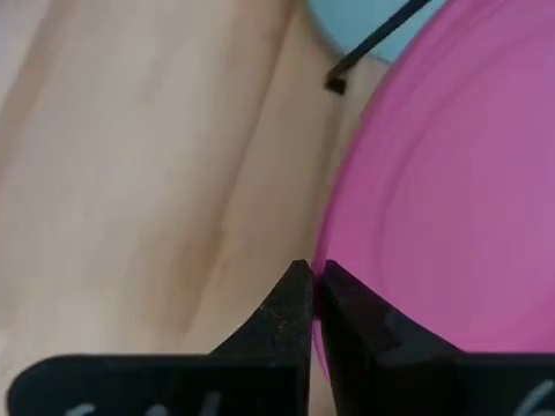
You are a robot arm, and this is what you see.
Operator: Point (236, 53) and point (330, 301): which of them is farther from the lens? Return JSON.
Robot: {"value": "point (236, 53)"}
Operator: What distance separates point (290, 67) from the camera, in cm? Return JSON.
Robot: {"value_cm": 26.2}
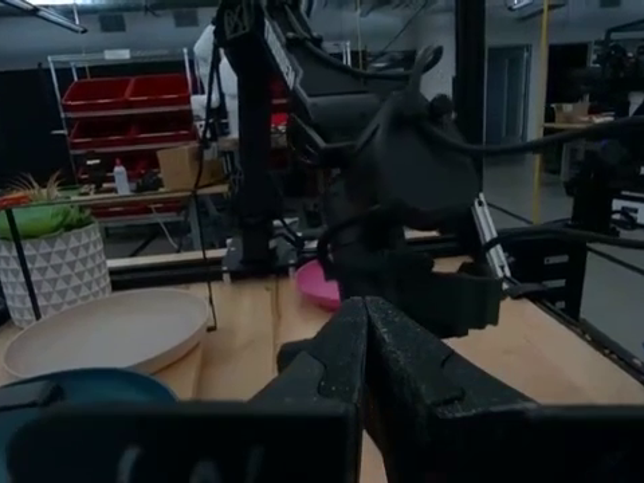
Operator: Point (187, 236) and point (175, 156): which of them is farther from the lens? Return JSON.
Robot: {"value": "point (187, 236)"}
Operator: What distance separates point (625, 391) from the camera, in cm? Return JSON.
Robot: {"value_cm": 39.1}
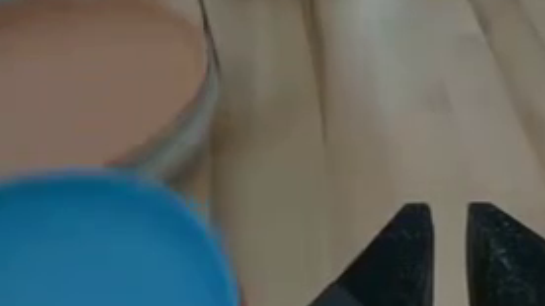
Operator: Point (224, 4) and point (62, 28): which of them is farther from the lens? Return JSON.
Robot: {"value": "point (224, 4)"}
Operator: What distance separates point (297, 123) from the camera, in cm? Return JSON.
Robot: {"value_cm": 46.3}
